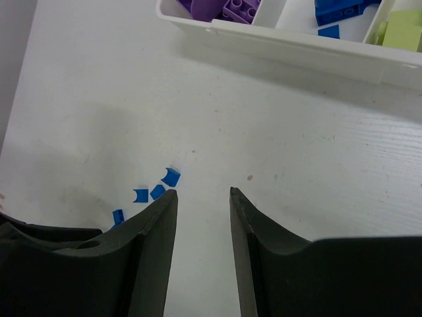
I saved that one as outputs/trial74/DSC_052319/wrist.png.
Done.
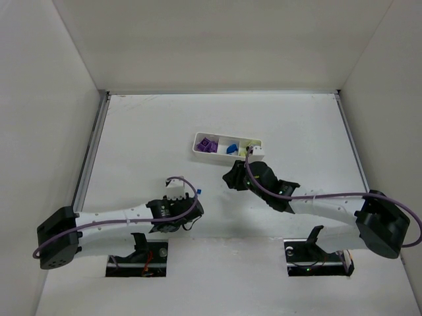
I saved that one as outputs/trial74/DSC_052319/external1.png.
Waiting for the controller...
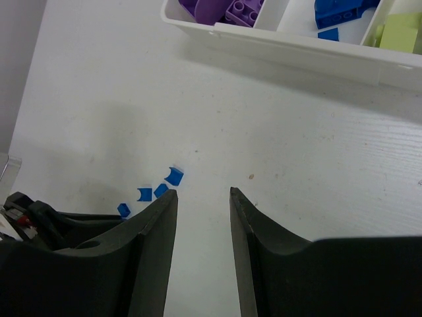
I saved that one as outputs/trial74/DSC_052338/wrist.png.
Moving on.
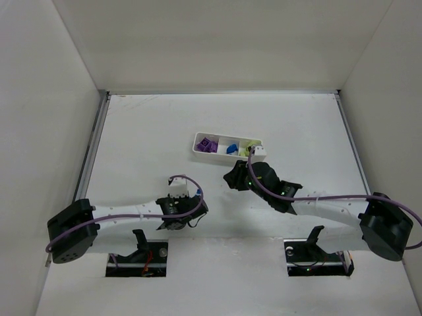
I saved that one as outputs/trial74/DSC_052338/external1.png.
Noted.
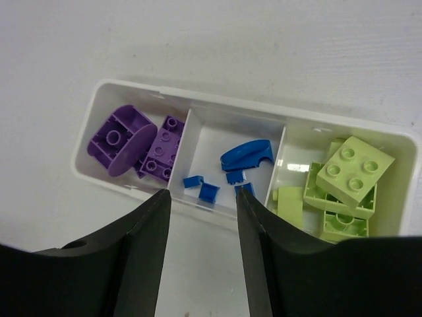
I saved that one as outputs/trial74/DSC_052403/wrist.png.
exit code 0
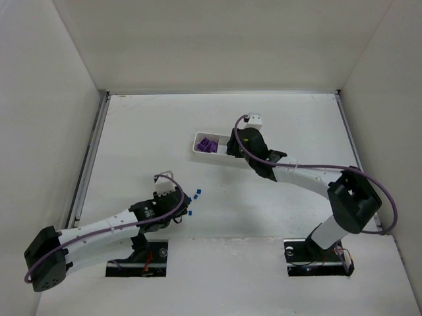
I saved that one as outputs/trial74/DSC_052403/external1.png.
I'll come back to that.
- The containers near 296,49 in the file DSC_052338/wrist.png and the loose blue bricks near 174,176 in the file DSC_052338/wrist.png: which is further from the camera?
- The loose blue bricks
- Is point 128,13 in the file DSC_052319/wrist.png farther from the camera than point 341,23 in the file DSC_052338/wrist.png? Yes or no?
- Yes
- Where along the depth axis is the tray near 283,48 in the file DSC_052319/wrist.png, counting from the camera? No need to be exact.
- 194 mm
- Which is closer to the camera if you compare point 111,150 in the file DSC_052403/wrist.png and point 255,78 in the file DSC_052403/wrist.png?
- Point 111,150 in the file DSC_052403/wrist.png
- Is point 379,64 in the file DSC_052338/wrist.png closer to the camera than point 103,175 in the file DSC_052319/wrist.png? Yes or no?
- Yes
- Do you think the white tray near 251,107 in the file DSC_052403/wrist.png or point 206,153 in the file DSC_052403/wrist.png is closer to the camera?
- The white tray near 251,107 in the file DSC_052403/wrist.png
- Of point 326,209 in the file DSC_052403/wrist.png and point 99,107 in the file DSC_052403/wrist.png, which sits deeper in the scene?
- Point 99,107 in the file DSC_052403/wrist.png
